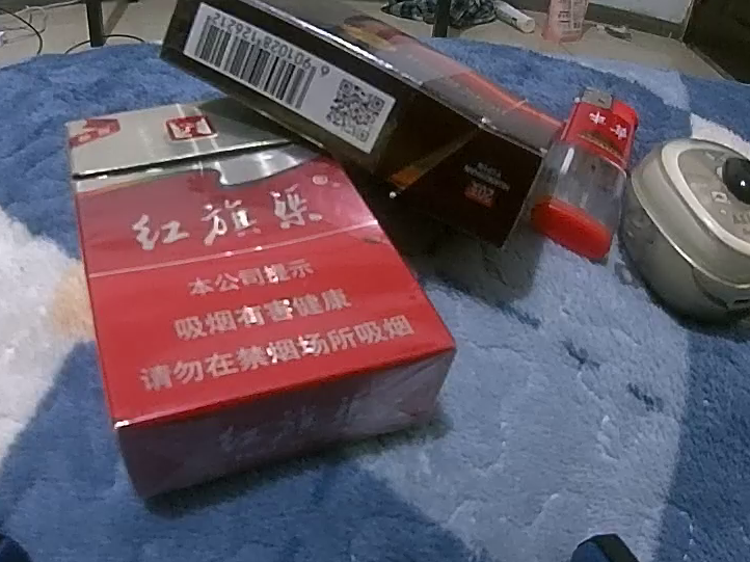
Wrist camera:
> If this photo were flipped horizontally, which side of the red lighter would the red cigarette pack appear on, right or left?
right
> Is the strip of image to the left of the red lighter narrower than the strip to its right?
no
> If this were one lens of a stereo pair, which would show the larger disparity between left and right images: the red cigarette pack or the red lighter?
the red cigarette pack
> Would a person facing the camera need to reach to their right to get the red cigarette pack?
yes
